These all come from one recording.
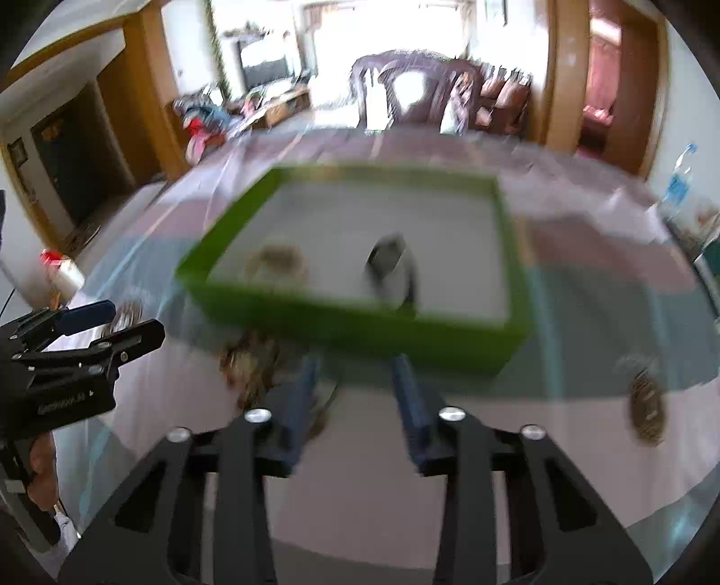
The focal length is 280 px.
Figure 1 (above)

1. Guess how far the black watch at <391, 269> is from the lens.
0.27 meters
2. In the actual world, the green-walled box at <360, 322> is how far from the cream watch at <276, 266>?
0.13 meters
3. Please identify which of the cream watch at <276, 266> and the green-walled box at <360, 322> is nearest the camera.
The green-walled box
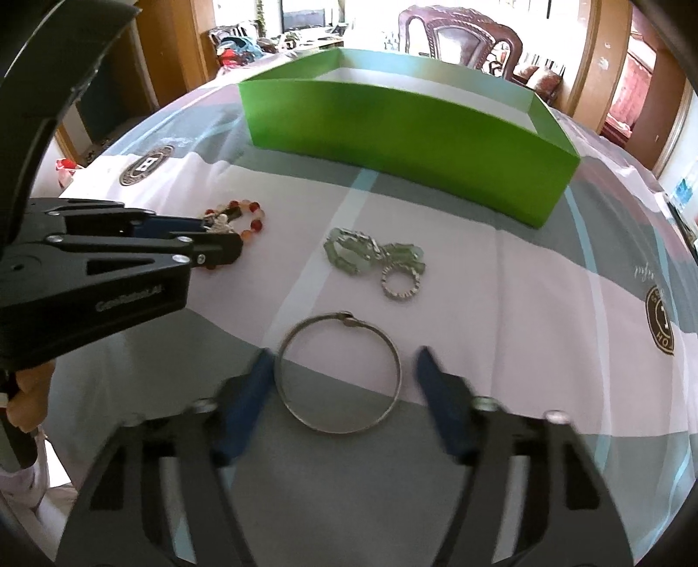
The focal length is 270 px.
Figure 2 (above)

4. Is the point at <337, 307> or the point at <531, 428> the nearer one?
The point at <531, 428>
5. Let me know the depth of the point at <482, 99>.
0.25 meters
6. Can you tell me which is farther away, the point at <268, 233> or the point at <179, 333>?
The point at <268, 233>
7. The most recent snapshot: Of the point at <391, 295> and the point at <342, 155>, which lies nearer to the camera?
The point at <391, 295>
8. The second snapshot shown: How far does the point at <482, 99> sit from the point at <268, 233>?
0.31 meters
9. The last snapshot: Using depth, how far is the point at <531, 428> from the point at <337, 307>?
0.11 meters
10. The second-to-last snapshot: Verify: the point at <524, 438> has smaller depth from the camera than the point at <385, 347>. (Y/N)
Y
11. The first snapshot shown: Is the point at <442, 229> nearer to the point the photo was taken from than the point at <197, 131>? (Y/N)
Y
